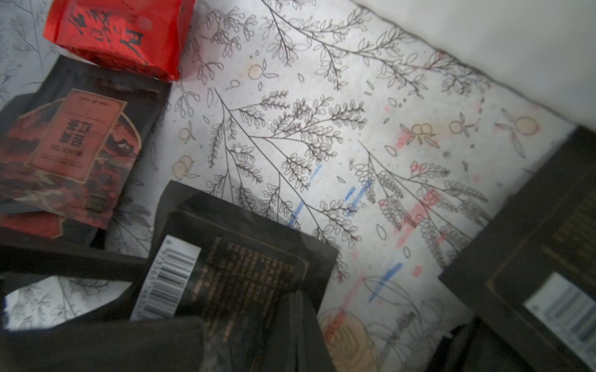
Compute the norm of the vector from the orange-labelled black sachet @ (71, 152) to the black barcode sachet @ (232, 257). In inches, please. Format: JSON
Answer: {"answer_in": 4.4}
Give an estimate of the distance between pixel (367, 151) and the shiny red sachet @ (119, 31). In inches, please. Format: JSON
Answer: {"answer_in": 5.7}
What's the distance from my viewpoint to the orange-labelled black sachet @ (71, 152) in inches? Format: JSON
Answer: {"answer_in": 4.7}
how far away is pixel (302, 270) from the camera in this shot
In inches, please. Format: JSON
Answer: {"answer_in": 3.8}
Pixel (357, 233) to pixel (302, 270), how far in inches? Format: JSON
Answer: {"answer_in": 1.2}
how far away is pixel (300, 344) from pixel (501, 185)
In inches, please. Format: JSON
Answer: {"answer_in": 4.1}
